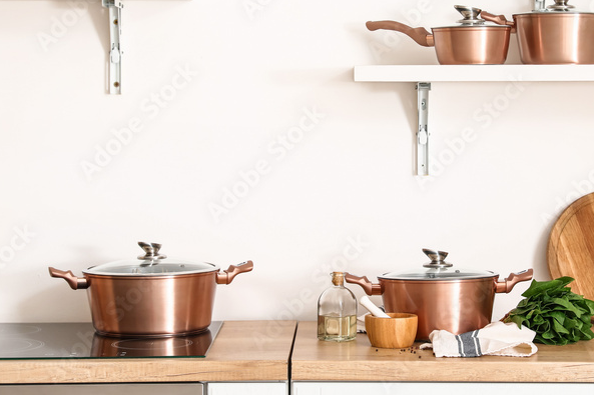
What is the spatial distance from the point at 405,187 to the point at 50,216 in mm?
916

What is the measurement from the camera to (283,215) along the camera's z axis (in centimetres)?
223

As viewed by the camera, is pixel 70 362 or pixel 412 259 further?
pixel 412 259

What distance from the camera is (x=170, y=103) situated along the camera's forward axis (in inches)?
87.6

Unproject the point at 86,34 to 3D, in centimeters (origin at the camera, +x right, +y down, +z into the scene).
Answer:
(-54, -42, 223)

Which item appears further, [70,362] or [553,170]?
[553,170]

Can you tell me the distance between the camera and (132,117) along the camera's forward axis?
7.32 feet

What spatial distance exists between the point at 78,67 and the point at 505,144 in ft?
3.67

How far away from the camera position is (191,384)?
1.74 meters

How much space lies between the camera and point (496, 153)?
7.19 ft

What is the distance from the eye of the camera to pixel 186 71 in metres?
2.22

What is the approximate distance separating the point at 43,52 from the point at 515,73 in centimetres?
119

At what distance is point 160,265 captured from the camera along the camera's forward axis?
1972 mm

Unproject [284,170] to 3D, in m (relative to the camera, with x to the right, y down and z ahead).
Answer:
(-0.03, -0.07, 2.22)

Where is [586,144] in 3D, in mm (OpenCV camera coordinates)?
(751, -137, 2172)

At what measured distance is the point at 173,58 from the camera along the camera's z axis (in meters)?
2.22

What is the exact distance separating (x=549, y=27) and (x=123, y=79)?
3.52 ft

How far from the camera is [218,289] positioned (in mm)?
2231

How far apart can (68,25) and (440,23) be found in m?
0.96

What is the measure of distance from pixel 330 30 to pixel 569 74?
62 cm

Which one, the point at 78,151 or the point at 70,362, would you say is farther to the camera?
the point at 78,151
